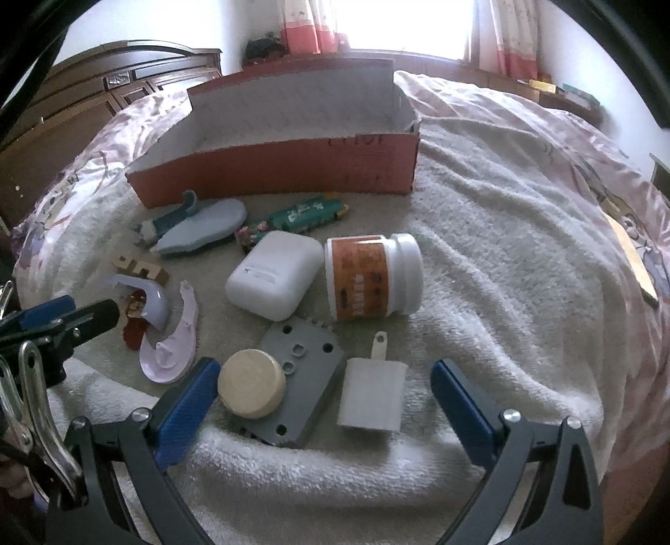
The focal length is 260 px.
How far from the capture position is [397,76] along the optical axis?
16.58 inches

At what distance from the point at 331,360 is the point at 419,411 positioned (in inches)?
1.93

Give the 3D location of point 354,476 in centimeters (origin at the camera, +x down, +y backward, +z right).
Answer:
(7.0, -7.6, 1.1)

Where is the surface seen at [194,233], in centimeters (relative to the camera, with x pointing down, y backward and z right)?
(-3.9, -16.9, -9.5)

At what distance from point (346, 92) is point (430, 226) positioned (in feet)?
0.698

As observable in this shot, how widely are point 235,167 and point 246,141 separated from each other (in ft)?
0.439

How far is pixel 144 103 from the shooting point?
480mm

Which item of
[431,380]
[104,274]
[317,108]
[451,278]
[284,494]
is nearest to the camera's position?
[284,494]

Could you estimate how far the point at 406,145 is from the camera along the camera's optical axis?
0.500ft

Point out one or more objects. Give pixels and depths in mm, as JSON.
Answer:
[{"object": "green printed packet", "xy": [306, 216], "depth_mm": 168}, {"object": "white case", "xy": [272, 275], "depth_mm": 129}, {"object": "fluffy white towel", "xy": [503, 260], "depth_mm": 143}, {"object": "orange label", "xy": [373, 275], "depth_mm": 107}, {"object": "round wooden disc", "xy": [251, 384], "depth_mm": 101}, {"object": "small white block", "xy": [373, 394], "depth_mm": 91}]

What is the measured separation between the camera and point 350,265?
0.108 meters

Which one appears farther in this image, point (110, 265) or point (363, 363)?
point (110, 265)

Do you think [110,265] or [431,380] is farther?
[110,265]

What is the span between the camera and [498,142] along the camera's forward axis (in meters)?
0.241

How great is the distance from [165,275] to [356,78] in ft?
0.944

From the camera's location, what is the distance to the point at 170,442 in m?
0.061

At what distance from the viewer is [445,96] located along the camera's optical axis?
0.335m

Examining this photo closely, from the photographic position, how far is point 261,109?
27.2cm
